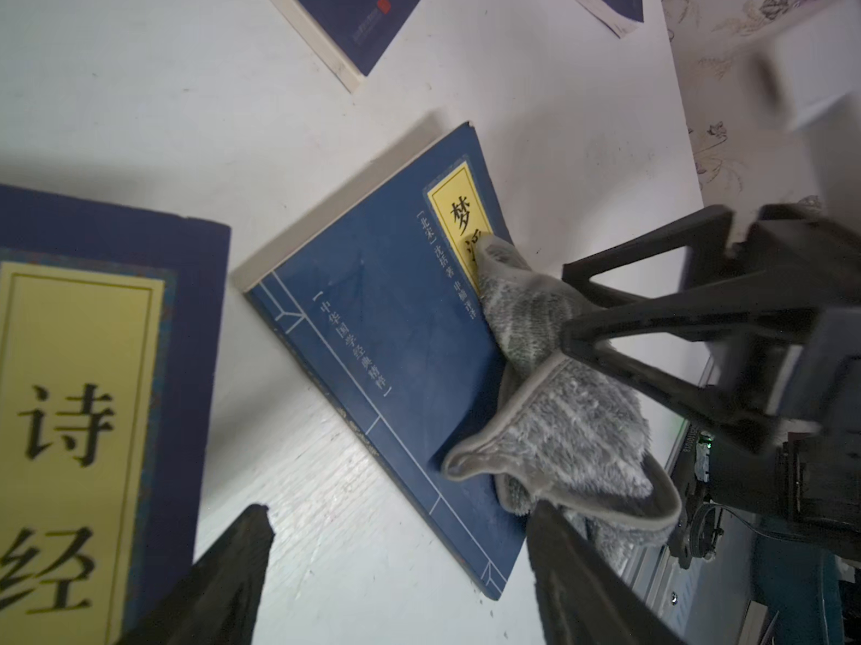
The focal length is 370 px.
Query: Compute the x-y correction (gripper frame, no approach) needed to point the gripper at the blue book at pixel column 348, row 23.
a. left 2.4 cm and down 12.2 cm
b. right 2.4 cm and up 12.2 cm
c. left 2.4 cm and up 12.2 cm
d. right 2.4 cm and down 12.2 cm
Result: c
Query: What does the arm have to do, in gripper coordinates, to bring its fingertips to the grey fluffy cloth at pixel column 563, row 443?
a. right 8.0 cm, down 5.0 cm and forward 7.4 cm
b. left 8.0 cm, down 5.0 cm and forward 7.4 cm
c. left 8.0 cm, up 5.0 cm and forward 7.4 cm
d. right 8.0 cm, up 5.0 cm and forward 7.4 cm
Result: a
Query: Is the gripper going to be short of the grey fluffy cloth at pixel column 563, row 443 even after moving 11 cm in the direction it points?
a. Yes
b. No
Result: b
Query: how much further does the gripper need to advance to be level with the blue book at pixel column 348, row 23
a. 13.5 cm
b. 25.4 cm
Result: a
